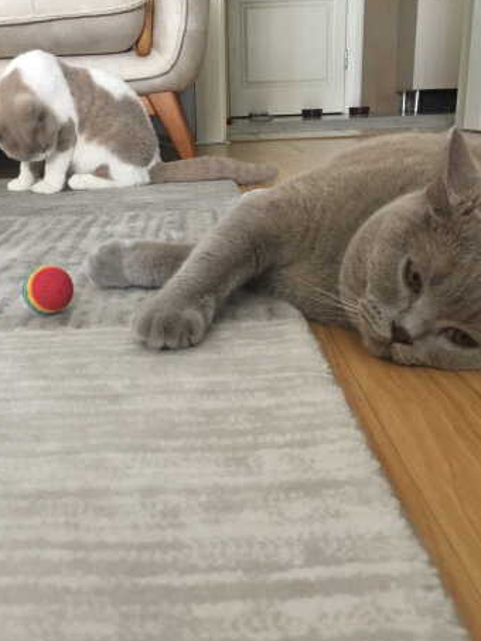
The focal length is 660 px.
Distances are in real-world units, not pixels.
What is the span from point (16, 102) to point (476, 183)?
1519 millimetres

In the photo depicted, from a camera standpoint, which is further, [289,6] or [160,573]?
[289,6]

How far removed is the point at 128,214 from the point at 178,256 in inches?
25.2

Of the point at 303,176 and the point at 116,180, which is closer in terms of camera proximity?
the point at 303,176

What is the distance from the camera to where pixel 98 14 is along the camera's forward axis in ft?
7.00

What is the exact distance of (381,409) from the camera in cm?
68

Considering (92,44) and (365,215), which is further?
(92,44)

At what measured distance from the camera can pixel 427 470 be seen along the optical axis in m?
0.57

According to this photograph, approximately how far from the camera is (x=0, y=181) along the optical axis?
2282mm

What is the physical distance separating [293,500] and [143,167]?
69.8 inches

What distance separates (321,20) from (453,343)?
5.19 m

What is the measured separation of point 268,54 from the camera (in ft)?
17.7

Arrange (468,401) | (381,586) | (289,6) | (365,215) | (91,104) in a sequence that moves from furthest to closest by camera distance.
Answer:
(289,6) → (91,104) → (365,215) → (468,401) → (381,586)

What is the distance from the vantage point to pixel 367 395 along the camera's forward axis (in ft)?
2.35

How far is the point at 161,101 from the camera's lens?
7.79 ft

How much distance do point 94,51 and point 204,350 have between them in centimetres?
181

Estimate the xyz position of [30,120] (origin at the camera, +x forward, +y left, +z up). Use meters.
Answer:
(1.88, 0.61, 0.58)

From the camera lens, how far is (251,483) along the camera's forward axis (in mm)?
518

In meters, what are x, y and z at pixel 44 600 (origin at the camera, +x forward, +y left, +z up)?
(0.40, 0.12, -0.18)

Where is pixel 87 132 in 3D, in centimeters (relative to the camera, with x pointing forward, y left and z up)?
(201, 47, 58)

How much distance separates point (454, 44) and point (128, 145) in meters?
4.11

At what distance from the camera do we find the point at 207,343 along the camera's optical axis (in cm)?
80

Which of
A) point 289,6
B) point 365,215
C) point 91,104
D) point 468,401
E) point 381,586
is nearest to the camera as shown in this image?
point 381,586
